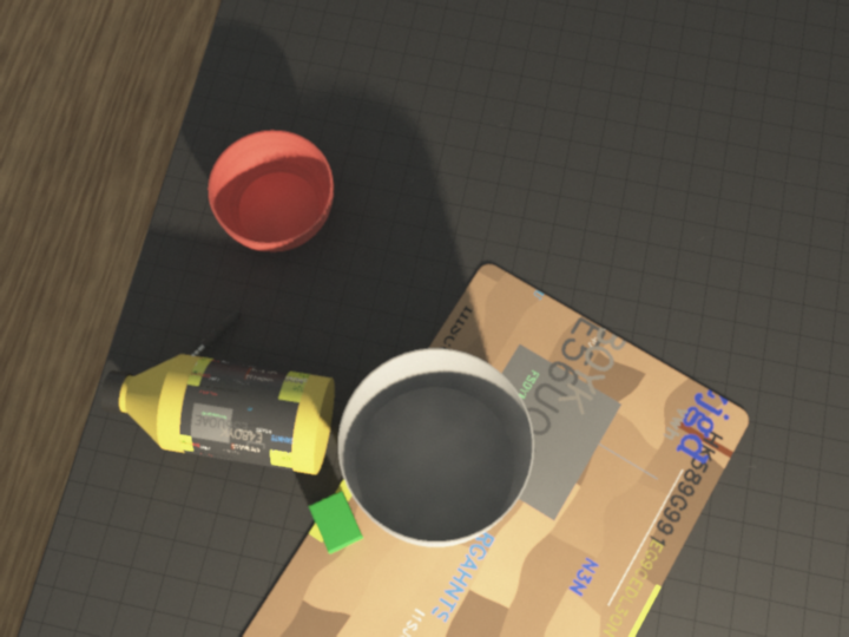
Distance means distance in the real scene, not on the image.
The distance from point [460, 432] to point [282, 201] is 0.23 meters.
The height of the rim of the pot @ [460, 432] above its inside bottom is 0.09 meters.
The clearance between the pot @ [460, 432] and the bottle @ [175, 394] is 0.02 meters.
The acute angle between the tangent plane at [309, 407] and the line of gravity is 81 degrees.
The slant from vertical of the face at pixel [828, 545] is 90 degrees.
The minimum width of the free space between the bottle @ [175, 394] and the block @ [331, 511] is 0.02 meters.
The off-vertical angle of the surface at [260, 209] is 90 degrees.
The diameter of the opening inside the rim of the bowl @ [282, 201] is 0.09 meters.
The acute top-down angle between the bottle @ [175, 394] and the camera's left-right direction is 9 degrees.
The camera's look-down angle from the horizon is 73 degrees.
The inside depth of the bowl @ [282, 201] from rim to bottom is 0.04 meters.
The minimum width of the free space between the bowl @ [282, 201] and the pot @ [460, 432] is 0.13 meters.
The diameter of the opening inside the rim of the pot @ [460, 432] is 0.12 meters.
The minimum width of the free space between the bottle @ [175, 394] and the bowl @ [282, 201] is 0.09 meters.
